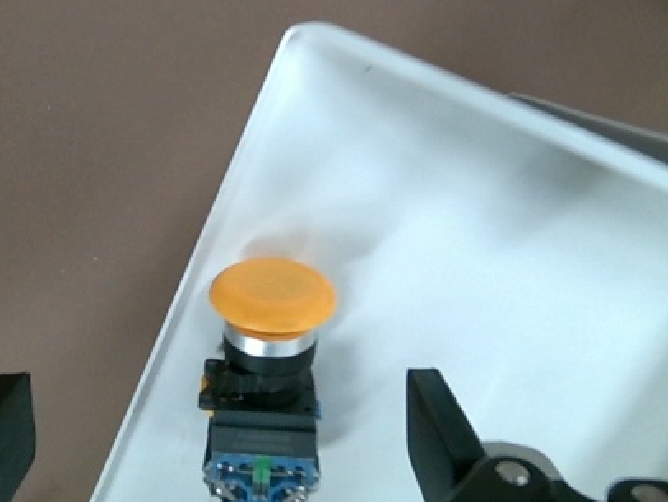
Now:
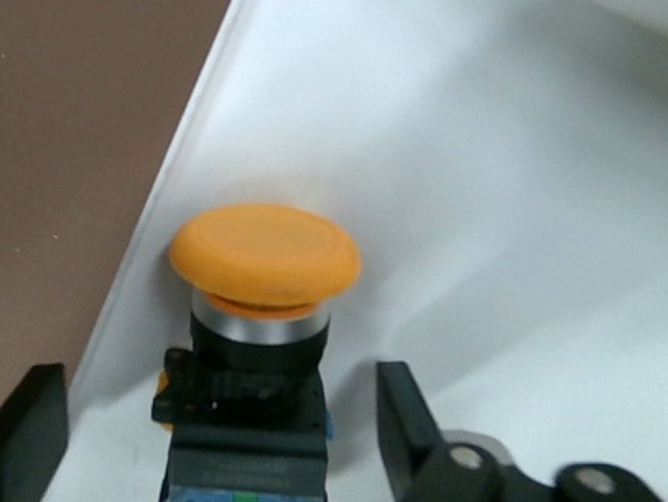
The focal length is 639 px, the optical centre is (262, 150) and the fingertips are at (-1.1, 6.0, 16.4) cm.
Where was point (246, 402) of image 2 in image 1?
[261, 395]
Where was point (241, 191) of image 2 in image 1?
[256, 250]
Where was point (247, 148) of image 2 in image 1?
[259, 221]
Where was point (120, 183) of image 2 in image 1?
[149, 211]
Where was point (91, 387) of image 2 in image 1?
[151, 386]
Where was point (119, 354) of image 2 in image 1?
[173, 363]
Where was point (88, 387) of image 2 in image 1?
[149, 386]
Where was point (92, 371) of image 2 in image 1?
[153, 375]
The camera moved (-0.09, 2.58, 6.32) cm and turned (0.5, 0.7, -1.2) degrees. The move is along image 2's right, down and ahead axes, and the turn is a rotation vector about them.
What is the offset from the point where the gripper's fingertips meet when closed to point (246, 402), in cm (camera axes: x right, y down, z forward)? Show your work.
Match in image 1: (261, 395)
Lens distortion: small
Without the rotation = (261, 395) rotated by (-0.5, -0.7, 1.2) degrees = (248, 401)
Disparity in x = 248 − 246 = 2 px, too small to triangulate
Depth by eye ≈ 13.0 cm
Right of the camera = (x − centre x) × depth ÷ focal length = (246 − 262) × 13.0 ÷ 639 = -0.3 cm
Down from the camera = (y − centre y) × depth ÷ focal length = (402 − 150) × 13.0 ÷ 639 = 5.1 cm
From the fingertips = (right, down, depth) − fingertips = (-0.3, 5.1, 13.0) − (-1.1, 6.0, 16.4) = (0.8, -0.9, -3.4) cm
Would the fingertips close on that exact spot? maybe
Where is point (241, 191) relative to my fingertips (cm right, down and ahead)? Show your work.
Match in image 1: (256, 250)
Lens distortion: small
Without the rotation = (256, 250) rotated by (-0.5, -0.7, 1.2) degrees = (246, 256)
Disparity in y = 256 − 191 = 65 px
Pixels from centre = 256 − 150 = 106 px
Depth = (focal length × move down − pixels from centre × move ahead) ÷ disparity = (639 × 2.58 − 106 × 6.32) ÷ 65 = (1648.62 − 669.92) ÷ 65 = 978.7 ÷ 65 = 15.1 cm
Right of the camera = (x − centre x) × depth ÷ focal length = (241 − 262) × 15.1 ÷ 639 = -0.5 cm
Down from the camera = (y − centre y) × depth ÷ focal length = (191 − 150) × 15.1 ÷ 639 = 1.0 cm
From the fingertips = (right, down, depth) − fingertips = (-0.5, 1.0, 15.1) − (-1.1, 6.0, 16.4) = (0.6, -5.0, -1.3) cm
Would the fingertips close on that exact spot? no
